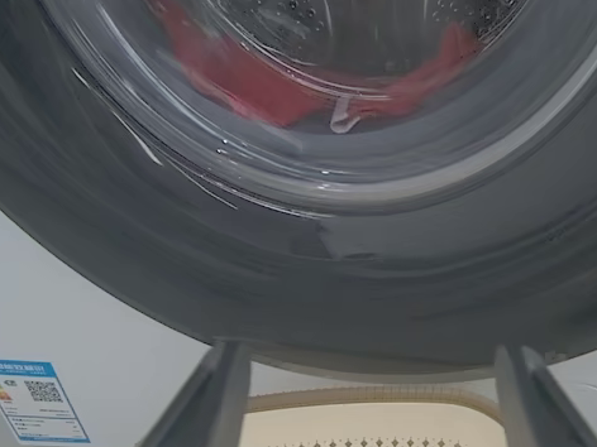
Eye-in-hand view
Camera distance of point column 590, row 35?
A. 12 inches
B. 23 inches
A
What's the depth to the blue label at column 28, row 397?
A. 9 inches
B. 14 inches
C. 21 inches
C
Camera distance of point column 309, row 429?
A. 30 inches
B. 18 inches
B
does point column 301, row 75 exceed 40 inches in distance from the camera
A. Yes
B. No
B
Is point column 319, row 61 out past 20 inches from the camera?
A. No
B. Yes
A
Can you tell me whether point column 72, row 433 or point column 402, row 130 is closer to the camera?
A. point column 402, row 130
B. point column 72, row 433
A
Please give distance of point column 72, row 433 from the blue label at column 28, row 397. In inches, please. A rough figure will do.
2 inches
